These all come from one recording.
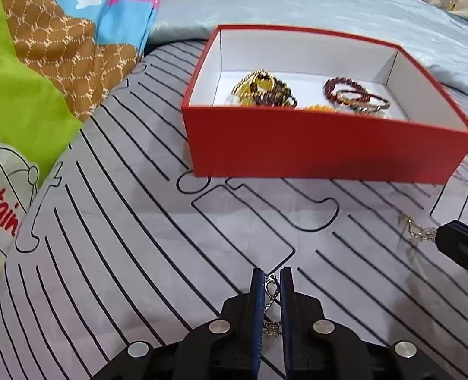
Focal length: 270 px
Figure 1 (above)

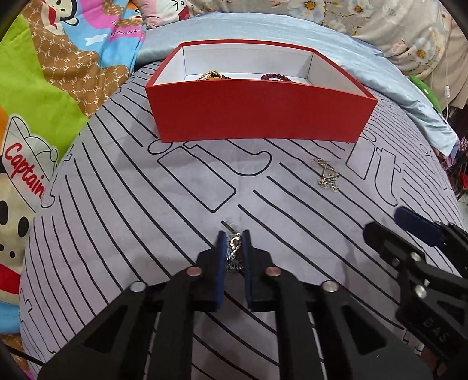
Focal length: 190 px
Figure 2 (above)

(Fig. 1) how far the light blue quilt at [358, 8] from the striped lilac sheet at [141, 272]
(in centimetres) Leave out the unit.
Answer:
67.2
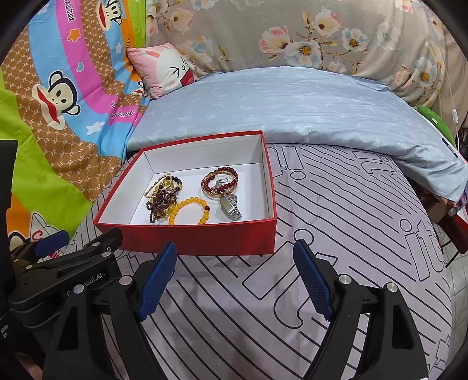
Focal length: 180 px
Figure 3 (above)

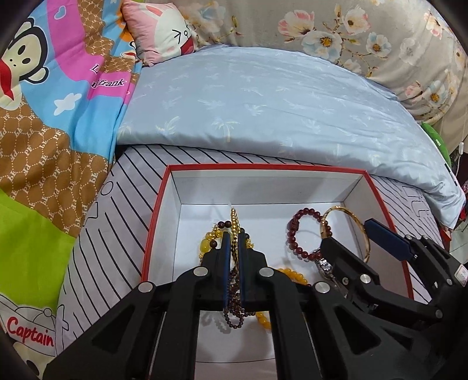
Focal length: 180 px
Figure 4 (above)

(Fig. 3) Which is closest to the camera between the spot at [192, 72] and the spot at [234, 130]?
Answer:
spot at [234, 130]
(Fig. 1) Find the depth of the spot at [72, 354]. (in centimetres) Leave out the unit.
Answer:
12.5
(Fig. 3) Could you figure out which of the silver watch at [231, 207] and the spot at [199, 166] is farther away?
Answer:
spot at [199, 166]
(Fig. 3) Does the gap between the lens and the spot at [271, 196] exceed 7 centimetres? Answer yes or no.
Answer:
Yes.
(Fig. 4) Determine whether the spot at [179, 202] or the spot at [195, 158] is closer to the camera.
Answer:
spot at [179, 202]
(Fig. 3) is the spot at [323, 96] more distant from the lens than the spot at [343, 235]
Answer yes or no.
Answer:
Yes.
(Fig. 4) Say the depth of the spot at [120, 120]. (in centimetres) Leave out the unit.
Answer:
25.9
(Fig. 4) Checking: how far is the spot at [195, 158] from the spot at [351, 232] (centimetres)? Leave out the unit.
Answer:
24.2
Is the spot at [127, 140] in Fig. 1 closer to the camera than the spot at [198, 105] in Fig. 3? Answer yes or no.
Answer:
Yes.
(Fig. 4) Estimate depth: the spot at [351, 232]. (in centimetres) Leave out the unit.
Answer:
19.5
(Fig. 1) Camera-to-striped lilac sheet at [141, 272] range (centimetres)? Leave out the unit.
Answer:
16.0
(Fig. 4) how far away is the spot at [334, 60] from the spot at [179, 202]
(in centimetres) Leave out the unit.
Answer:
106.7
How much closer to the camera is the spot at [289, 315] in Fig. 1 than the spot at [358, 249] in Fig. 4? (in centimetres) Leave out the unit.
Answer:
9.9
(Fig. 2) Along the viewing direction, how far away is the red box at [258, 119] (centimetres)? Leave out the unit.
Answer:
15.9
